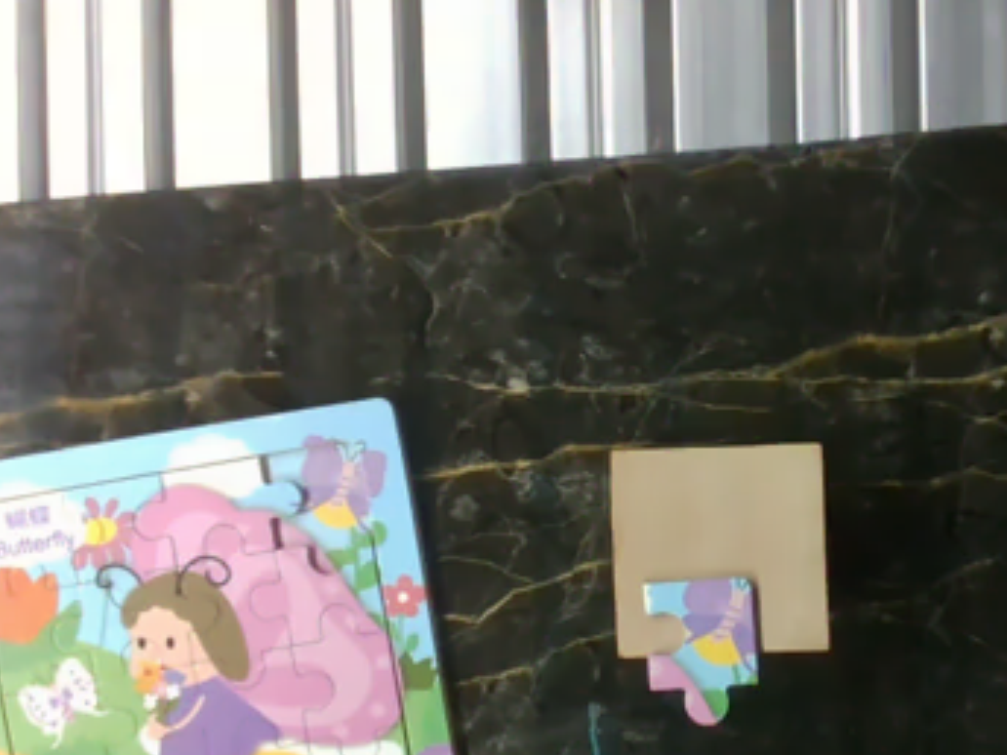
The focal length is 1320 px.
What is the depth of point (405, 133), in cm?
42.0
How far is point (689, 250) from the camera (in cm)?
42.0
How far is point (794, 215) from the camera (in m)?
0.420
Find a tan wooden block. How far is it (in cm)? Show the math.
Location: (718, 507)
Edges: (612, 554), (823, 547)
Apparent size = √((823 - 612)² + (554 - 547)²) = 211 px
Physical size ≈ 5.7 cm
Distance = focal length × physical size / apparent size = 1320 × 5.7 / 211 = 35.7 cm
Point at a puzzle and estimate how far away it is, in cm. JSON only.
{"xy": [212, 753], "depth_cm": 41.2}
